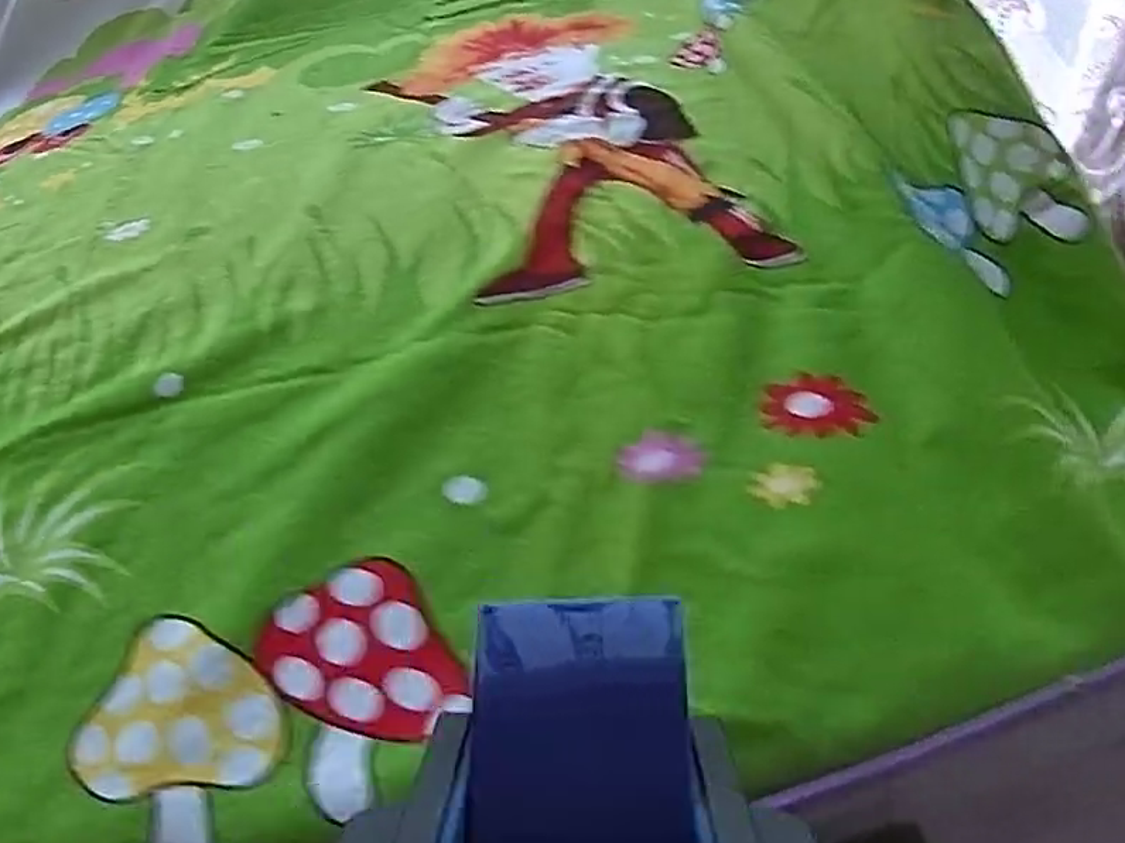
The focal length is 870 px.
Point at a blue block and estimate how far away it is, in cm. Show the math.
Location: (580, 751)
Endpoints: (467, 779), (694, 779)
Size in the image = 694 - 467 = 227 px
Real size: about 2.8 cm
Distance from the camera = focal length * real size / size in the image = 870 * 2.8 / 227 = 10.7 cm
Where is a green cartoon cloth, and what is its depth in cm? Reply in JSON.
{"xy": [337, 273], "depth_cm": 30.9}
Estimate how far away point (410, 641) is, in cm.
21.9
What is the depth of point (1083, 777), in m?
0.279
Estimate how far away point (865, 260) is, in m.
0.290
